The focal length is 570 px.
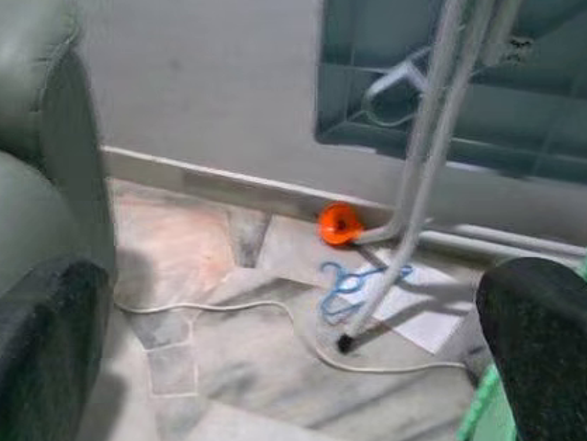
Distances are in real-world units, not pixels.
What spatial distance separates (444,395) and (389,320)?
0.176m

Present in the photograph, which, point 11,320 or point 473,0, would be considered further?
point 473,0

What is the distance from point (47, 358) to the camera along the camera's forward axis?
0.232ft

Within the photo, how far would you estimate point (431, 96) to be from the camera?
86.3 cm

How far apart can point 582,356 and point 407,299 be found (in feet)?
3.620

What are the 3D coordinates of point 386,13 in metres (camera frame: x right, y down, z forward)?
(0.135, -0.302, 0.857)

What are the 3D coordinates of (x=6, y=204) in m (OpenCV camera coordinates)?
(-0.354, -0.020, 0.675)

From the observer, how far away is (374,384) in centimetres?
100.2

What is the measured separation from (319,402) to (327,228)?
40.4 cm

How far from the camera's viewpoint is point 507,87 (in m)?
0.896

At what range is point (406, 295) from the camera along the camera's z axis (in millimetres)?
1158

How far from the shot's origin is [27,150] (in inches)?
28.65

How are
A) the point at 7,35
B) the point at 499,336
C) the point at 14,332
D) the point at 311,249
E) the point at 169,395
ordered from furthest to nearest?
the point at 311,249
the point at 169,395
the point at 7,35
the point at 499,336
the point at 14,332

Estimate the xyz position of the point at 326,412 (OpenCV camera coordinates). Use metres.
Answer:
(0.054, 0.324, 0.958)

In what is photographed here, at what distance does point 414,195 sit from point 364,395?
13.96 inches

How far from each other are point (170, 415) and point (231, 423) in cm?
10.4

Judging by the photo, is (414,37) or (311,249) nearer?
(414,37)

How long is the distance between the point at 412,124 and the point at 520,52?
19.1 centimetres

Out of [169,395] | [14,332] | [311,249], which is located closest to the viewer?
[14,332]

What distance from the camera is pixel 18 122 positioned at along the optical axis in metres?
0.710

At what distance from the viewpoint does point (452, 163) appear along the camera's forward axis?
3.339 feet

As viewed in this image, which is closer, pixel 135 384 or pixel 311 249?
pixel 135 384

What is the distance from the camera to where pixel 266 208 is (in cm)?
132.4
